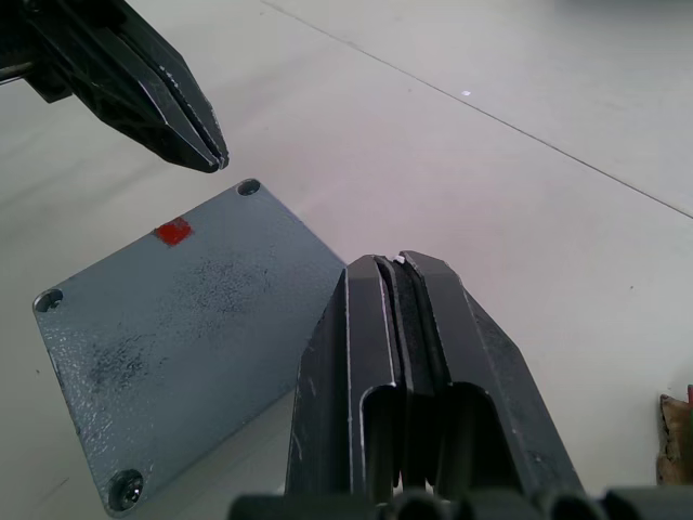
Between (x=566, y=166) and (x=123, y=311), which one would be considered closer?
(x=123, y=311)

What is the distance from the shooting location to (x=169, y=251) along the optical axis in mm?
131

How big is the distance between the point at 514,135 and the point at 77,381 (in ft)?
0.76

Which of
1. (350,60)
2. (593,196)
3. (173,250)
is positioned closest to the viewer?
(173,250)

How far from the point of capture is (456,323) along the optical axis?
65mm

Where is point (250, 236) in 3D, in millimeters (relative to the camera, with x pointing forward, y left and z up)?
(130, 29, 6)

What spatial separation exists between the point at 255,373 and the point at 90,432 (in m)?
0.04

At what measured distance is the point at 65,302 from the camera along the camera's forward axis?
0.12 meters

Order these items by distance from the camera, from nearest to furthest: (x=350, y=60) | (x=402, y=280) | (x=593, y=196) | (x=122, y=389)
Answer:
(x=402, y=280) < (x=122, y=389) < (x=593, y=196) < (x=350, y=60)

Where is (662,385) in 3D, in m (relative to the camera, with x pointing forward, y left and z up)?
(0.145, -0.108, -0.044)

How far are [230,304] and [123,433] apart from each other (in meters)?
0.04

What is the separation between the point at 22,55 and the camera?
0.445 feet

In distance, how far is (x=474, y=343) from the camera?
0.206 ft

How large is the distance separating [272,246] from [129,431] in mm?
60

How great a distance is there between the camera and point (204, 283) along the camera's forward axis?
0.396 ft

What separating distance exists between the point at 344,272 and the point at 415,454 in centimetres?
4.2

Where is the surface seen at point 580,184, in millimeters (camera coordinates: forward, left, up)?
(211, -116, 35)

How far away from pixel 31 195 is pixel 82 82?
0.14 m

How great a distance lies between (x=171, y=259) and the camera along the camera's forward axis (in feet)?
0.42

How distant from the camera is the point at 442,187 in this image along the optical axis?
215 mm

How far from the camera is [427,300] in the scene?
6.9cm

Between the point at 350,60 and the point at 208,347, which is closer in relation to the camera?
the point at 208,347
